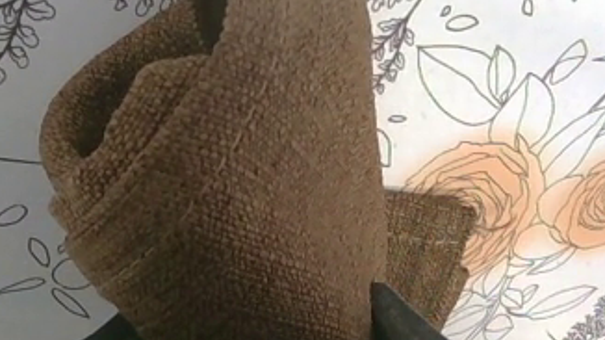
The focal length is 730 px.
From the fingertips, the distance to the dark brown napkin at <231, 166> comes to six centimetres.
